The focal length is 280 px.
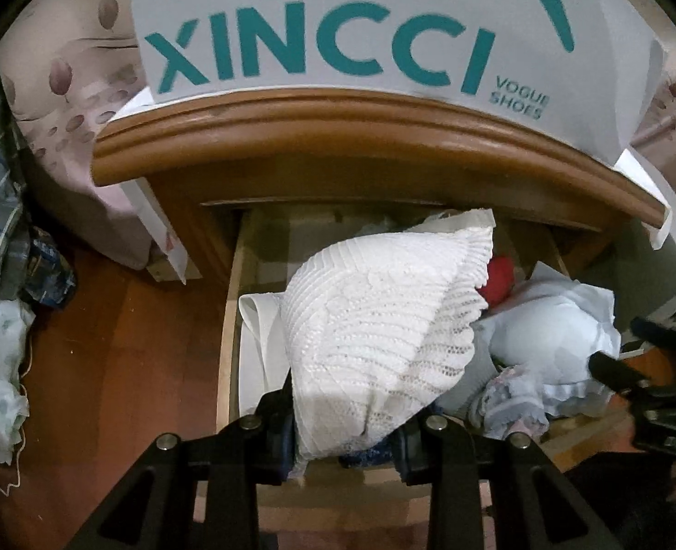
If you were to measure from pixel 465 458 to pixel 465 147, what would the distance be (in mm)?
132

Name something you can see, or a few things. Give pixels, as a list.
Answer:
- white XINCCI shoe box (329, 39)
- white lace underwear (384, 324)

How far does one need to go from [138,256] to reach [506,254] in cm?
69.7

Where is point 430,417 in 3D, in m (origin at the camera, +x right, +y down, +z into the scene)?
(0.031, 0.047, 0.081)

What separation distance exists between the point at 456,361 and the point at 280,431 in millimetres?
64

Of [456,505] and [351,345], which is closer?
[456,505]

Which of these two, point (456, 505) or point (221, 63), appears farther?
point (221, 63)

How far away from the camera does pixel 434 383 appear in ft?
0.280

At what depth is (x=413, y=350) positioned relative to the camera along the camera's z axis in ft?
0.295

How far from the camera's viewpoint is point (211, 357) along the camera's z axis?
52.8 centimetres

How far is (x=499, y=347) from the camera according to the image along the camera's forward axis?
250 millimetres

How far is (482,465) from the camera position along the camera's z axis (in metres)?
0.062

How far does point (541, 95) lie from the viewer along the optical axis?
0.093 m

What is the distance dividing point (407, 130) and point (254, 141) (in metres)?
0.071

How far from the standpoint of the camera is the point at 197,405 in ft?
1.546

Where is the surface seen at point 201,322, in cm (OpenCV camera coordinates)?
(-30.1, 10.1, 56.8)

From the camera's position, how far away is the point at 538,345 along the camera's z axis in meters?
0.219

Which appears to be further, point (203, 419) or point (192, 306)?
point (192, 306)
